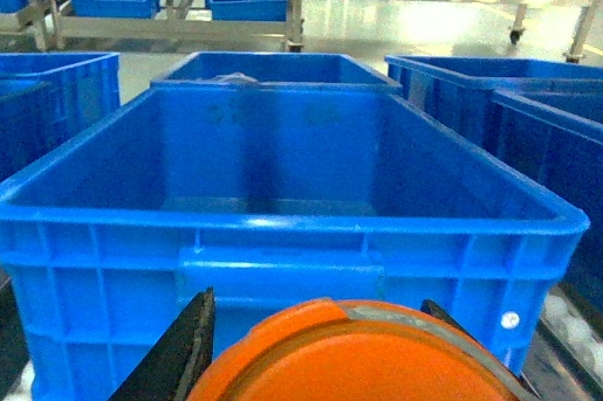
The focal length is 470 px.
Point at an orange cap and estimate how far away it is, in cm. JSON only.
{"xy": [333, 385], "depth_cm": 6.3}
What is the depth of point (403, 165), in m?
0.536
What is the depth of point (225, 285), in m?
0.229
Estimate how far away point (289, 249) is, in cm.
23.5
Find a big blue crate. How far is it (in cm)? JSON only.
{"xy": [278, 198], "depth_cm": 67.0}
